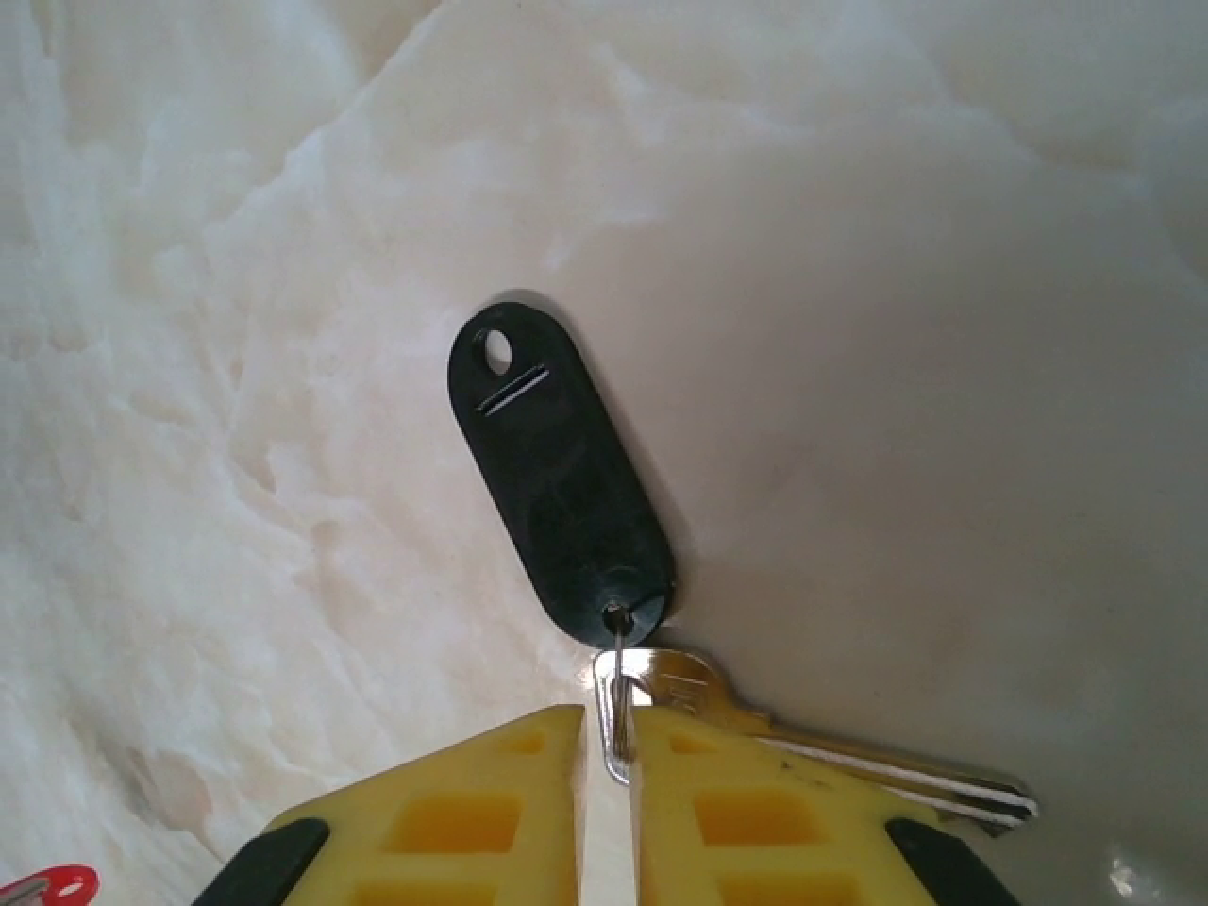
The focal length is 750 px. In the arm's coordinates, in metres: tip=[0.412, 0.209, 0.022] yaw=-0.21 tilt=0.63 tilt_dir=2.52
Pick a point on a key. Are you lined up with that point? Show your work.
Key: pixel (682, 680)
Going straight down, the gripper lands at: (650, 706)
Error right in the picture ≈ 0.007 m
Error up in the picture ≈ 0.007 m
Picture right, in the arm's axes = (cos(yaw), sin(yaw)) = (cos(-0.21), sin(-0.21)) = (0.978, -0.208)
Picture up, in the arm's axes = (-sin(yaw), cos(yaw)) = (0.208, 0.978)
Move = error right × picture right + error up × picture up = 0.007 × (0.978, -0.208) + 0.007 × (0.208, 0.978) = (0.008, 0.005) m
Goal = tip + move = (0.412, 0.209) + (0.008, 0.005) = (0.420, 0.214) m
Length of the move = √(0.008² + 0.005²) = 0.009 m
Lined up (within 0.02 m)? 0.009 < 0.02, so yes
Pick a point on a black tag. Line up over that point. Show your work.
Black tag: pixel (580, 520)
Going straight down, the gripper lands at: (650, 706)
Error right in the picture ≈ -0.009 m
Error up in the picture ≈ 0.026 m
Picture right, in the arm's axes = (cos(yaw), sin(yaw)) = (cos(-0.21), sin(-0.21)) = (0.978, -0.208)
Picture up, in the arm's axes = (-sin(yaw), cos(yaw)) = (0.208, 0.978)
Move = error right × picture right + error up × picture up = -0.009 × (0.978, -0.208) + 0.026 × (0.208, 0.978) = (-0.003, 0.027) m
Goal = tip + move = (0.412, 0.209) + (-0.003, 0.027) = (0.409, 0.236) m
Length of the move = √((-0.003)² + 0.027²) = 0.027 m
Lined up before moving (within 0.02 m)? 0.027 ≥ 0.02, so no
